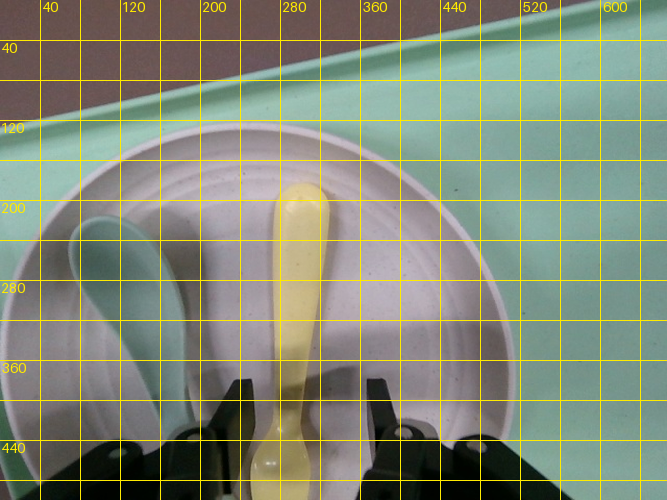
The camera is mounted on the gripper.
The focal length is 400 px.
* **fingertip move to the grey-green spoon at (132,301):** 7.0cm to the left, 4.0cm up and 0.1cm back
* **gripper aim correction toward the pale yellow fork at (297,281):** 0.5cm to the left and 4.8cm up
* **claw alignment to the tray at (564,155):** 10.3cm to the right and 9.8cm up
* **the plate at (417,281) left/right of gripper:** Right
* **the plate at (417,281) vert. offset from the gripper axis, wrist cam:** 4.6cm up
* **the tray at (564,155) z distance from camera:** 16.1cm
